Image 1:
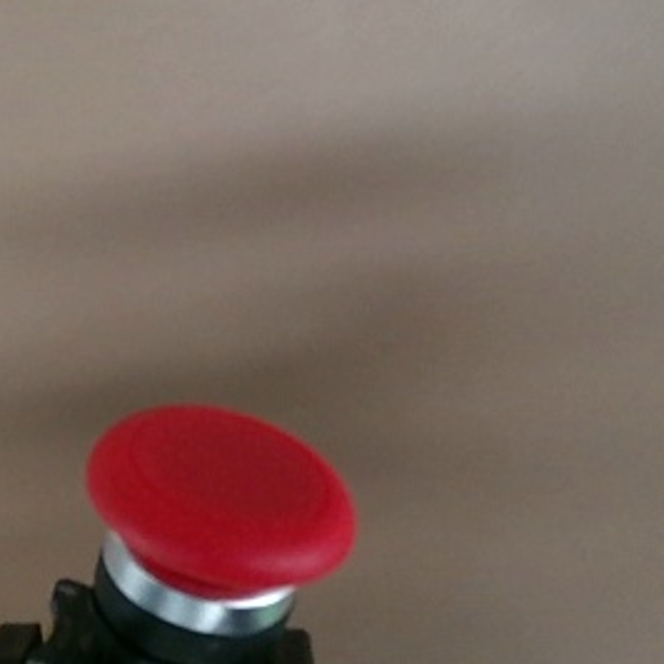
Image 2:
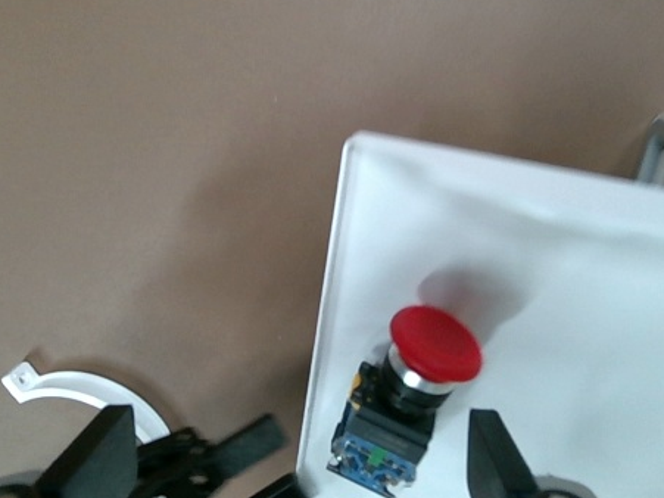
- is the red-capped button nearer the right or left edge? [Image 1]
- Left
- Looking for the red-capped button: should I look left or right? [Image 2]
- Right
